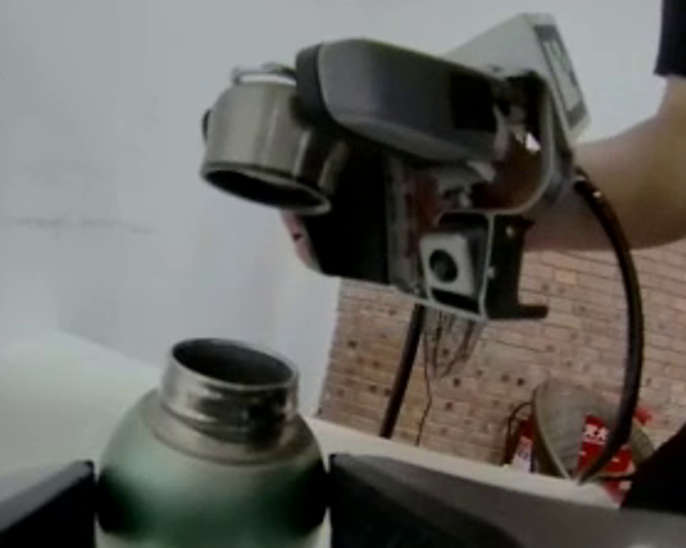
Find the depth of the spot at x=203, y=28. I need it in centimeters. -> 58.0 centimeters or so.
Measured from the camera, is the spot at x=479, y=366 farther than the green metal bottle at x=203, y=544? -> yes
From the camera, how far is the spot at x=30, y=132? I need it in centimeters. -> Somewhere near 27.7 centimeters.
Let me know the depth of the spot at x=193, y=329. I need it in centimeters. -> 73.4 centimeters, roughly.
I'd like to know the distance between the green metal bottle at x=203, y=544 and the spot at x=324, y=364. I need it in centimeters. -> Around 174.8 centimeters.
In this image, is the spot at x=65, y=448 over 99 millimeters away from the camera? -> yes
